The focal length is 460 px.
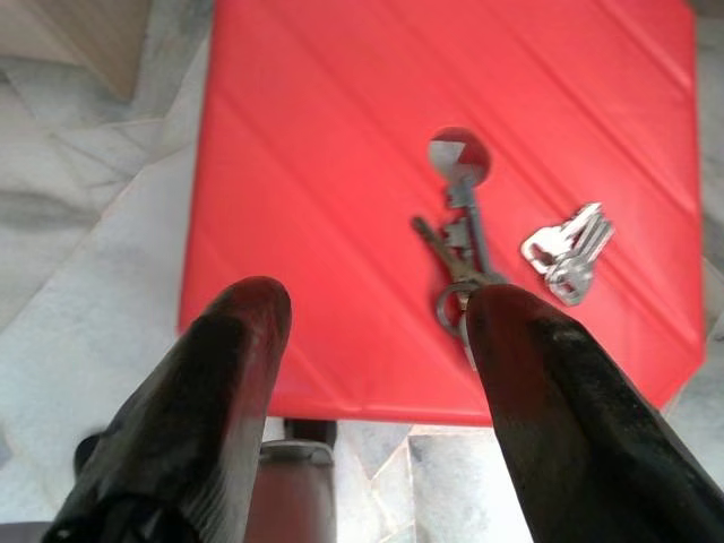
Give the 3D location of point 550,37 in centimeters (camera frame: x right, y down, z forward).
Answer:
(10.3, -12.2, 24.2)

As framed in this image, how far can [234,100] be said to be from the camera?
230mm

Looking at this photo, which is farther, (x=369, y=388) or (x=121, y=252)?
(x=121, y=252)

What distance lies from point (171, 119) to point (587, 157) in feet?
2.059

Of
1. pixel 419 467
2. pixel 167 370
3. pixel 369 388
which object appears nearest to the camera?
pixel 167 370

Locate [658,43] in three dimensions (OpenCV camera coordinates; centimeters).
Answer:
(16.4, -12.2, 24.7)

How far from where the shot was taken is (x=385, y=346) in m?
0.219

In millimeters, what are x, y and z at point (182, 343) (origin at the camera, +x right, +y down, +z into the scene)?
(-26, 12, 68)

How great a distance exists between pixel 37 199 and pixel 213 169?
590 millimetres

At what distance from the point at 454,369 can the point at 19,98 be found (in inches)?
30.68

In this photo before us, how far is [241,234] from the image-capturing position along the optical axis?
0.728 ft

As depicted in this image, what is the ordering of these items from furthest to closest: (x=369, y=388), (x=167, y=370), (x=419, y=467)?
(x=419, y=467) → (x=369, y=388) → (x=167, y=370)

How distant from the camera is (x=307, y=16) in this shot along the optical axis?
0.237 m

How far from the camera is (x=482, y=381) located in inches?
3.75

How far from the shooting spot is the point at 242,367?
0.217 feet

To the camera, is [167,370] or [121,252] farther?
[121,252]

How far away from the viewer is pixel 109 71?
620 millimetres

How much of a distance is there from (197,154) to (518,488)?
0.208 meters

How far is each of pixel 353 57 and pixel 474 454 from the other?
571 millimetres

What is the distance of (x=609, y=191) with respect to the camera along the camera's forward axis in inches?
9.14

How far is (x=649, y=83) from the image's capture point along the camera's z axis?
24.2 centimetres

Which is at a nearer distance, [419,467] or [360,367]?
[360,367]

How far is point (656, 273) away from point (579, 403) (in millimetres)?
208
